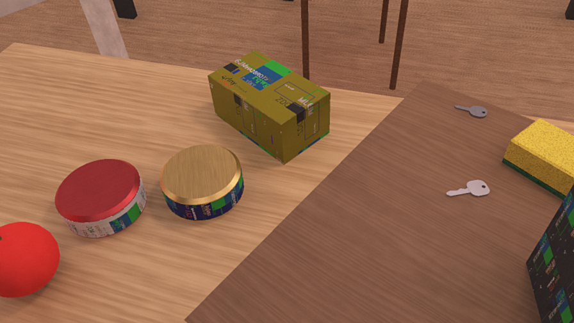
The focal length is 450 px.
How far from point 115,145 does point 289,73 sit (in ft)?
0.75

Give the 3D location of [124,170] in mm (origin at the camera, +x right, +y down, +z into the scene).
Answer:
(-170, 9, 476)

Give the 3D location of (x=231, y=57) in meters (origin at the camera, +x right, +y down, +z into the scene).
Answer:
(-0.273, -0.510, 2.242)

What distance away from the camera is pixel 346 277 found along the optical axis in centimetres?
41.4

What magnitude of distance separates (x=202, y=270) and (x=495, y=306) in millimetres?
262

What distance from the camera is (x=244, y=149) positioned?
0.54m

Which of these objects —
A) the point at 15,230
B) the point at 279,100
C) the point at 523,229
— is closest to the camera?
the point at 15,230

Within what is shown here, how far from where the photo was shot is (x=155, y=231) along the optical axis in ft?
1.52

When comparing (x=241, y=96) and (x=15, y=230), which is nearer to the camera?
(x=15, y=230)

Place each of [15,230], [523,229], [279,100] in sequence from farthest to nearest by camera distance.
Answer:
[279,100] > [523,229] > [15,230]

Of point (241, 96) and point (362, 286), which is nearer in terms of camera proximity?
point (362, 286)

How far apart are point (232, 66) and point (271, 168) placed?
13.7cm

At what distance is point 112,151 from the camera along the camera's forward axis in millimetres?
548

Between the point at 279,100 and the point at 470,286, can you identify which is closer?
the point at 470,286

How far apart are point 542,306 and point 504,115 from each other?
0.26 meters

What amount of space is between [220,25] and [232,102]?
207.5cm

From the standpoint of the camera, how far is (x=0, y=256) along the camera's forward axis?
379mm

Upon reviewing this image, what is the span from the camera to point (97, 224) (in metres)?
0.44

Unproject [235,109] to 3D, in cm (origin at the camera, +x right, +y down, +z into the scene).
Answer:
(-6.1, -6.1, 53.5)

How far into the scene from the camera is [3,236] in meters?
0.39

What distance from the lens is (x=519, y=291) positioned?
39.7 centimetres

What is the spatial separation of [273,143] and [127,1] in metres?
2.32

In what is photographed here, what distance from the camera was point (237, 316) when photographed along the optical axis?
0.39m
